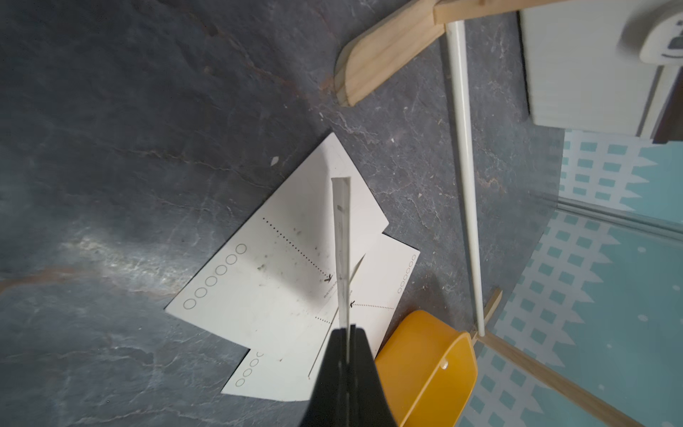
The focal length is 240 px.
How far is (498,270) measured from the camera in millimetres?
537

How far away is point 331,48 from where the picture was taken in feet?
0.485

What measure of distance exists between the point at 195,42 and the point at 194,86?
0.70 inches

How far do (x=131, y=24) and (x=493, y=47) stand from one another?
316 millimetres

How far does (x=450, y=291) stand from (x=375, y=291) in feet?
0.667

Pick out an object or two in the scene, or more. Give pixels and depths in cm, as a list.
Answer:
- freed postcard (285, 249): 16.5 cm

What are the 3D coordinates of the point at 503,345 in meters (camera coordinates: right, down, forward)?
(0.335, 0.273, 0.501)

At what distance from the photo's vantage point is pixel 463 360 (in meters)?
0.381

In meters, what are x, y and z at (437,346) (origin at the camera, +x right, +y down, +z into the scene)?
(0.101, 0.143, 0.261)

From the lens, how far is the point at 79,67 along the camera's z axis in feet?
0.293

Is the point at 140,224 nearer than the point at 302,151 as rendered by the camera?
Yes

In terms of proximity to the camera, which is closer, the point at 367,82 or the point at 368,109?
the point at 367,82

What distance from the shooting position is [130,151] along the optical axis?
105 millimetres

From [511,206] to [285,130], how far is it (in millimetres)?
480

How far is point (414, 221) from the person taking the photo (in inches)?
10.39

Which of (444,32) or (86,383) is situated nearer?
(86,383)

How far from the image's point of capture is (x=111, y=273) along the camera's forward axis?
4.43 inches

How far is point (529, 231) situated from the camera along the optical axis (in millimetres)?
617
